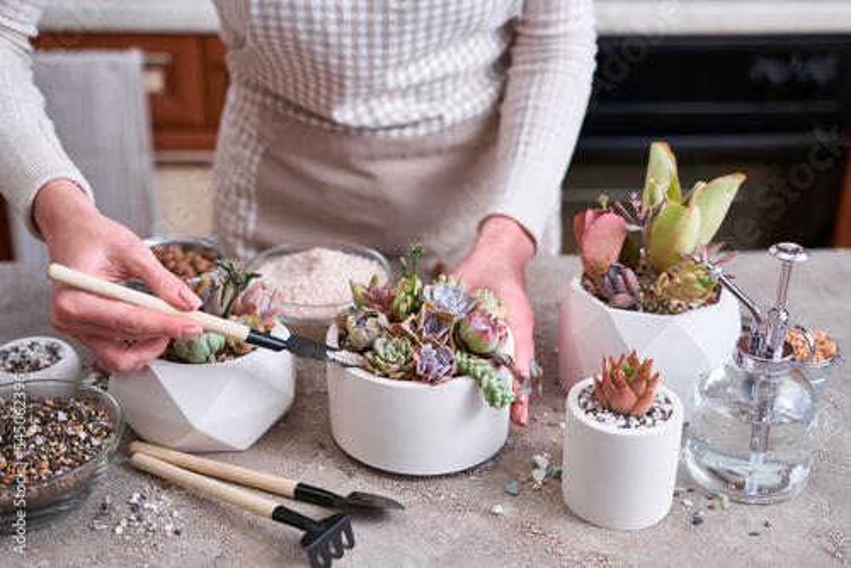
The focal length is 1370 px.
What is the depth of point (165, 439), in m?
0.947
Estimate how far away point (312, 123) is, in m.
1.254
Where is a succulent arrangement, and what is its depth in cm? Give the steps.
Location: (431, 332)
Edge pixels: (349, 306), (538, 369)
Size in the image = sqrt((538 - 349)^2 + (369 - 306)^2) = 199 px
Real size: about 13.4 cm
Distance = focal length * real size / size in the image = 1370 * 13.4 / 199 = 92.3 cm
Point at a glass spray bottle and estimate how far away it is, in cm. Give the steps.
Location: (754, 407)
Edge pixels: (744, 499), (778, 244)
Size in the image = sqrt((778 - 744)^2 + (499 - 244)^2) = 257 px
Real size: about 17.1 cm
Distance = focal length * real size / size in the image = 1370 * 17.1 / 257 = 91.2 cm
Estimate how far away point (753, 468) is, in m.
0.909
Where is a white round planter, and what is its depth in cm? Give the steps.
Location: (208, 400)
Edge pixels: (125, 410), (295, 388)
Size in the image = sqrt((295 - 125)^2 + (410 - 388)^2) = 171 px
Real size: about 11.8 cm
Distance = focal length * real size / size in the image = 1370 * 11.8 / 171 = 94.5 cm
